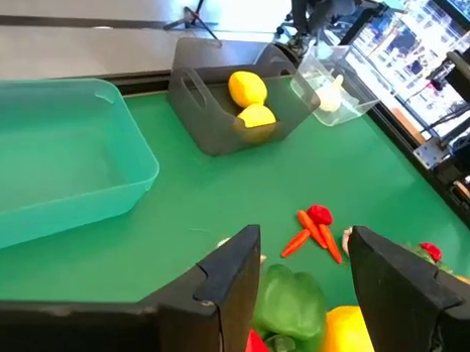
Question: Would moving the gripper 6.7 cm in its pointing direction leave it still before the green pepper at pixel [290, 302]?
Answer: Yes

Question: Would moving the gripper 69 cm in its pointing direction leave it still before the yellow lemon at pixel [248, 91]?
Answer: No

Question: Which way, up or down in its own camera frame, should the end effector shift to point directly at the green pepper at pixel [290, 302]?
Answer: Down

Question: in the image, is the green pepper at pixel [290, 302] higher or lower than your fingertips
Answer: Lower

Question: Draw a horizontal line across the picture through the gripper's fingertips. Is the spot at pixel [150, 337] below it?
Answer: Yes

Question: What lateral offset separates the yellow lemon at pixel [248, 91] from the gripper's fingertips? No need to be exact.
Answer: 4 cm to the left

